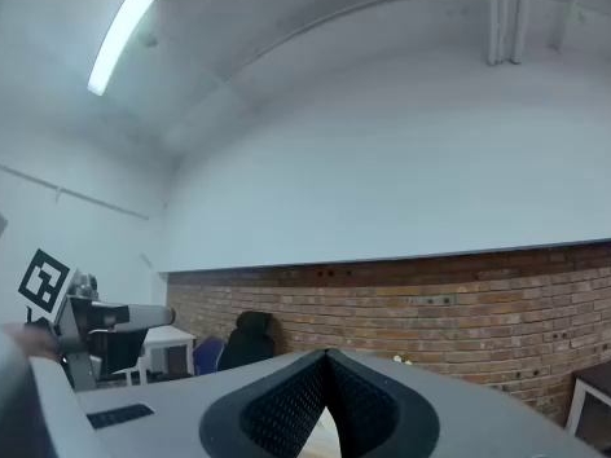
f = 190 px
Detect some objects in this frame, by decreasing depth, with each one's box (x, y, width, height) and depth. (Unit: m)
- white table: [123, 326, 71, 60], 1.479 m
- blue chair: [193, 336, 31, 39], 1.413 m
- black office chair: [217, 312, 57, 59], 1.169 m

